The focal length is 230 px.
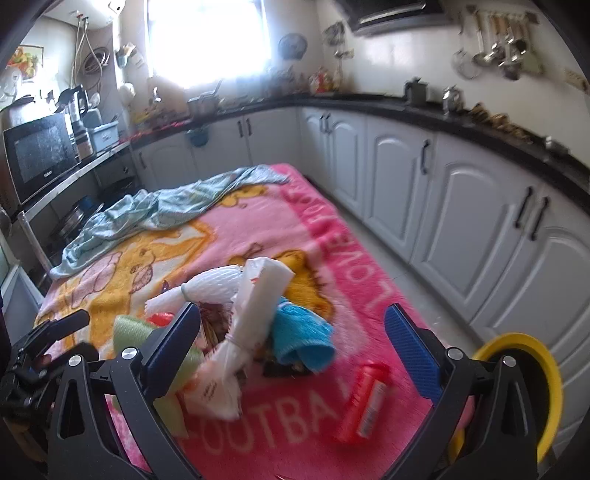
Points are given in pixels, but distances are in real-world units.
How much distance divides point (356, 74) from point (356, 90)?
0.148 metres

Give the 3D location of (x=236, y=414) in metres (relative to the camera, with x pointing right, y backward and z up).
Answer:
(-0.052, -0.158, -0.156)

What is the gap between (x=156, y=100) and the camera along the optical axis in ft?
4.032

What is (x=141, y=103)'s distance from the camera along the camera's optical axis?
1.388m

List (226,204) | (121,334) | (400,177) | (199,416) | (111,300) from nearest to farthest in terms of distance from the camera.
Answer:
(121,334) < (199,416) < (111,300) < (226,204) < (400,177)

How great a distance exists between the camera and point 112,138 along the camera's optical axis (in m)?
1.005

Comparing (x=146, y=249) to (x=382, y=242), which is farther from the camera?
(x=382, y=242)

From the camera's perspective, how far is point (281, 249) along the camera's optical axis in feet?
1.269

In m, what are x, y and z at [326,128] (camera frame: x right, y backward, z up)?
(0.208, -1.259, 0.703)

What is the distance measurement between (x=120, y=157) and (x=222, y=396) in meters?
1.744

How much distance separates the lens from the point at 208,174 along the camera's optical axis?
1556 millimetres

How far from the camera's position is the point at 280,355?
19.5 cm

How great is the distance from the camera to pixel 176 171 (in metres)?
1.451

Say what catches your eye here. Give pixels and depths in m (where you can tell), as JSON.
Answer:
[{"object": "red tube", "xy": [363, 403], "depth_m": 0.160}, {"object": "yellow-rimmed bin", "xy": [546, 384]}, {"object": "tied white plastic bag", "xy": [254, 314], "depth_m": 0.198}]

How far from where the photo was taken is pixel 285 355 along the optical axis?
20.3 cm

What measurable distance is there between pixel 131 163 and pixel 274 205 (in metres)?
1.439

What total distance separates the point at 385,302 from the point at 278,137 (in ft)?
5.305

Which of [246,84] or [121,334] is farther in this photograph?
[246,84]
